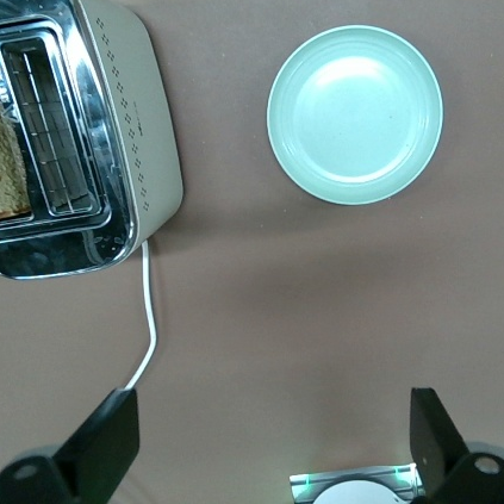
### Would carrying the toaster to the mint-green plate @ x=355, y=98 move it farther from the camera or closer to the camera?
Farther.

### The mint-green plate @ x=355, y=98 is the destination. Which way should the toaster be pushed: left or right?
Right.

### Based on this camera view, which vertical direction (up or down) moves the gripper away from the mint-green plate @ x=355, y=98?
Down.

